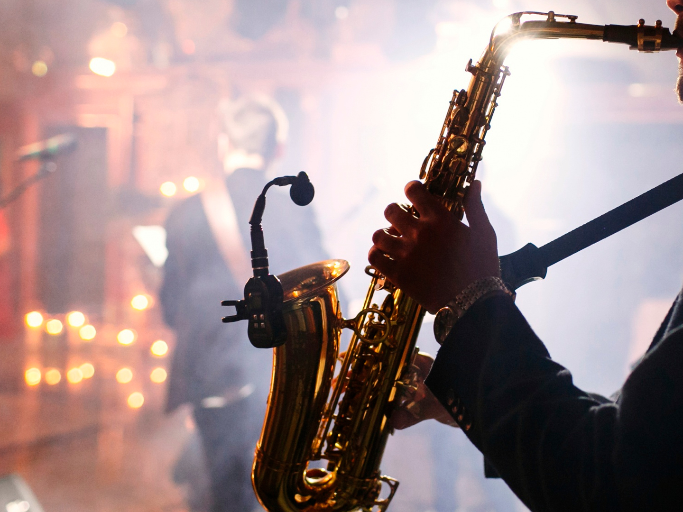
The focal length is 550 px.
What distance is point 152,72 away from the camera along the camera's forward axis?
207 inches

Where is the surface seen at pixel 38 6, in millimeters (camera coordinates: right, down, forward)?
(-2860, -2368, 5367)

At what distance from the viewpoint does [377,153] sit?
182 inches

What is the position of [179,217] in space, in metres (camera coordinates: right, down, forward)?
(-0.99, -0.24, 3.44)

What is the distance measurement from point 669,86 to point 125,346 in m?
5.39

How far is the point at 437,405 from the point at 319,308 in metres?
0.35

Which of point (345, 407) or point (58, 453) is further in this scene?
point (58, 453)

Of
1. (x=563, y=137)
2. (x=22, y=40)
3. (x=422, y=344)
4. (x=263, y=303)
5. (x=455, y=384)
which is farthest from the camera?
(x=22, y=40)

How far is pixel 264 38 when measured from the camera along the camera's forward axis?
4889mm

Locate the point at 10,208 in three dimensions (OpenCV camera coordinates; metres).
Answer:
(-3.21, -0.46, 5.52)

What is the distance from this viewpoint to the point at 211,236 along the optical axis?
11.3 ft

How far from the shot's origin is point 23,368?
220 inches

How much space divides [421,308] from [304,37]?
4.12 m

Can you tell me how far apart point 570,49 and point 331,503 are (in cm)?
403

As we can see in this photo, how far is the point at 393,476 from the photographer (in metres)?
3.75

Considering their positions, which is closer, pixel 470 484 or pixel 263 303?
pixel 263 303

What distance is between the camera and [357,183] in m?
4.72

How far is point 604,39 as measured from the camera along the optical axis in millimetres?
1117

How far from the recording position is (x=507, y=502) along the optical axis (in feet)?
11.9

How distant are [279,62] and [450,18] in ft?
5.19

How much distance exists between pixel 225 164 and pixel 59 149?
1.76 m

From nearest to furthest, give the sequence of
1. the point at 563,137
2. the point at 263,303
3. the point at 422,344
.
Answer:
the point at 263,303 → the point at 422,344 → the point at 563,137

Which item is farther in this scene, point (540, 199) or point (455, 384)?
point (540, 199)
